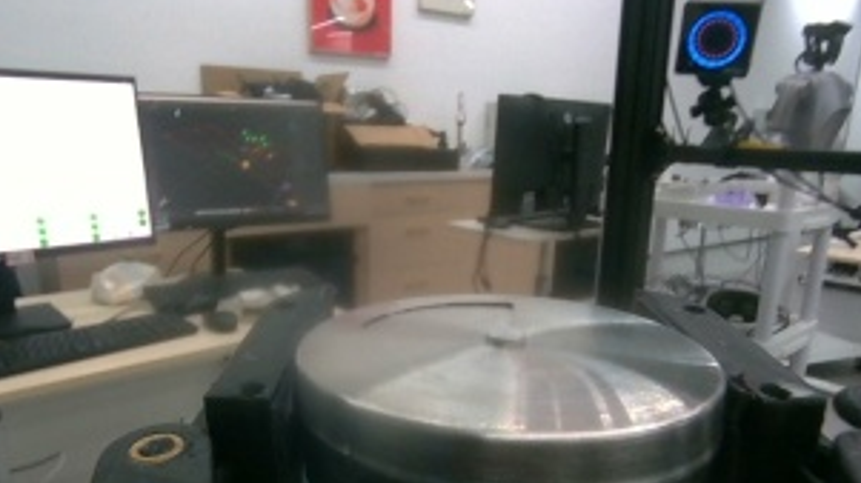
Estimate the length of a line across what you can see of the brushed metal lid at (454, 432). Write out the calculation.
Physical size: about 4.8 cm
Edges: (303, 424), (714, 447)
Size in the image = sqrt((714 - 303)^2 + (447 - 424)^2) = 412 px
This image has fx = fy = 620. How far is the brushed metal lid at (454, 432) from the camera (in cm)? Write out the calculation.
Distance = focal length * physical size / size in the image = 620 * 4.8 / 412 = 7.2 cm
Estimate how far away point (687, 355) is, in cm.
8.2
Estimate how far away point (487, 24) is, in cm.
352.3
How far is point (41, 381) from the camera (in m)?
1.027
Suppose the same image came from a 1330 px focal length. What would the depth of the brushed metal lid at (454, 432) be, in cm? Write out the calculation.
Distance = focal length * physical size / size in the image = 1330 * 4.8 / 412 = 15.5 cm
